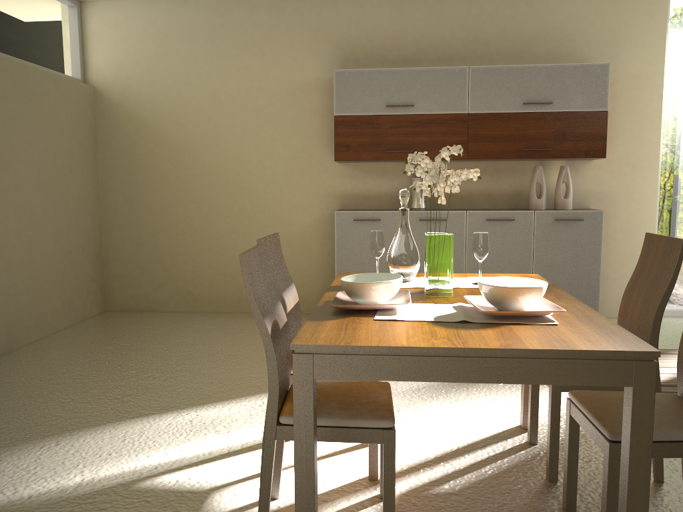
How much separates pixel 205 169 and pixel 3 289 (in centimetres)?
207

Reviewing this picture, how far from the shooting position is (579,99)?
4.97 meters

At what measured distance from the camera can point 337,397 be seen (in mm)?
2105

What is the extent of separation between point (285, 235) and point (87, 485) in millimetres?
3462

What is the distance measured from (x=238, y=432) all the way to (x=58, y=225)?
3.08 metres

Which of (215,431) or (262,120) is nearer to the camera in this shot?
(215,431)

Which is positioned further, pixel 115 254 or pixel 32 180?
pixel 115 254

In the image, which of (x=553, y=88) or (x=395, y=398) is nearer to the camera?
(x=395, y=398)

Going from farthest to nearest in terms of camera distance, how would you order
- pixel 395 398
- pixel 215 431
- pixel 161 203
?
pixel 161 203 > pixel 395 398 > pixel 215 431

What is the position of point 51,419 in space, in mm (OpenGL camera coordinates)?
(-1558, -878, -3172)

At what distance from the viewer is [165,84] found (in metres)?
5.63

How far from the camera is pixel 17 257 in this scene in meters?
4.56

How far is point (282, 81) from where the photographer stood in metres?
5.53

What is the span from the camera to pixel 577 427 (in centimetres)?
219

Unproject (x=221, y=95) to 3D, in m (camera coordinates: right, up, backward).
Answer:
(-1.14, 1.52, -5.59)

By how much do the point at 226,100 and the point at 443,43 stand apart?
2.08m

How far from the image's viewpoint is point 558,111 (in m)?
5.01

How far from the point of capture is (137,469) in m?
2.61

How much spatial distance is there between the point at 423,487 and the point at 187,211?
159 inches

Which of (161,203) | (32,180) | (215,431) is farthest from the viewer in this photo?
(161,203)

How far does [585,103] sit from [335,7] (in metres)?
2.36

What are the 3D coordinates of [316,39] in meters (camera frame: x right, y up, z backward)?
(-0.23, 1.99, -5.45)

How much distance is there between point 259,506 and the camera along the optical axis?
2012 millimetres
